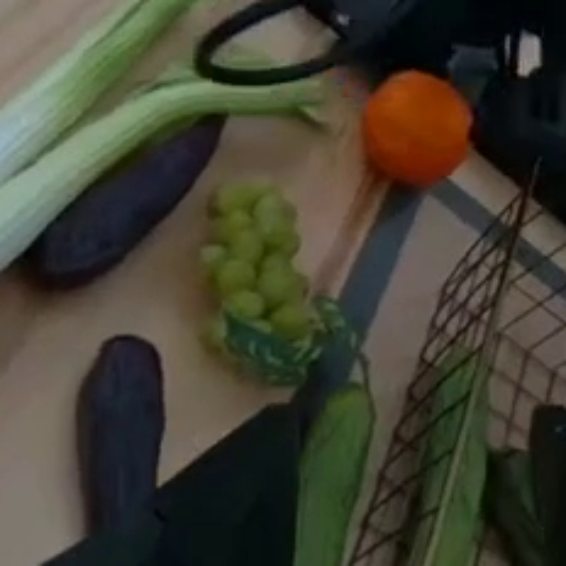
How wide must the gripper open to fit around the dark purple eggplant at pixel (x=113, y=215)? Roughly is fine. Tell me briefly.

3cm

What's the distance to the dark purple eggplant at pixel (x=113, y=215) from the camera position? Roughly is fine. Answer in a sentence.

It's about 39cm away.

